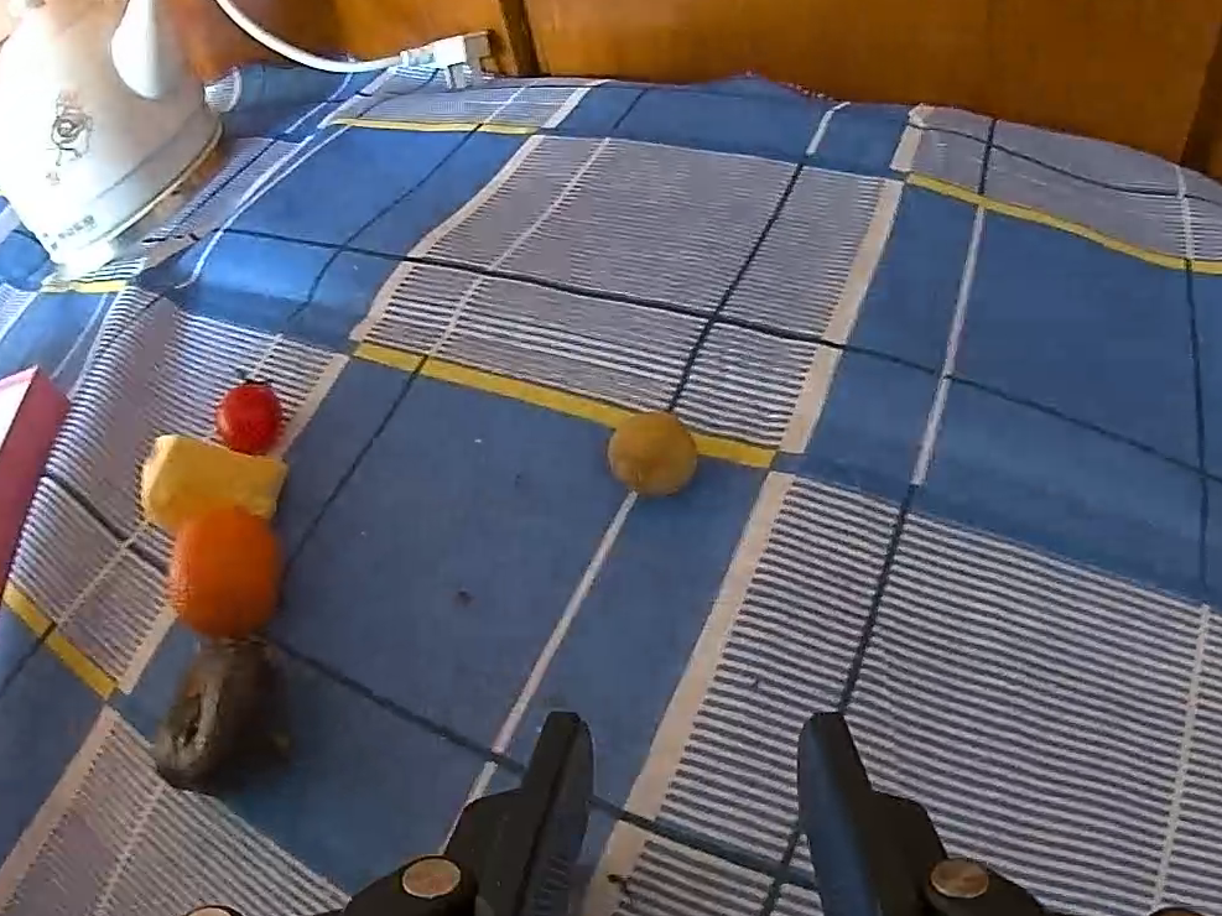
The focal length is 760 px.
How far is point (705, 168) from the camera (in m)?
0.301
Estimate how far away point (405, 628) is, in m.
0.205
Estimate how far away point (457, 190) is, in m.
0.314
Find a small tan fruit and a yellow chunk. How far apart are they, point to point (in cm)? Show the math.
Small tan fruit: at (650, 451), depth ≈ 21.0 cm
Yellow chunk: at (190, 473), depth ≈ 19.8 cm
Difference across the image ≈ 14.4 cm
Depth difference = 21.0 - 19.8 = 1.2 cm
Straight-line distance = √(difference across the image² + depth difference²) = √(14.4² + 1.2²) = 14.4 cm
